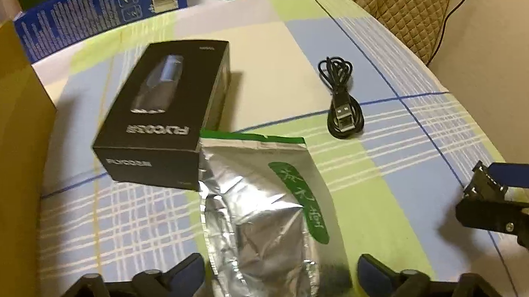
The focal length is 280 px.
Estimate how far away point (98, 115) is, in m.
0.222
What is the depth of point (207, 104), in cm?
17.6
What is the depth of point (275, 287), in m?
0.126
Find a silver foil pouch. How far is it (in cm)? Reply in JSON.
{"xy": [277, 256], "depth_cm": 12.9}
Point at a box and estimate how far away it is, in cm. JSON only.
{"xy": [172, 96], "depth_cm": 17.7}
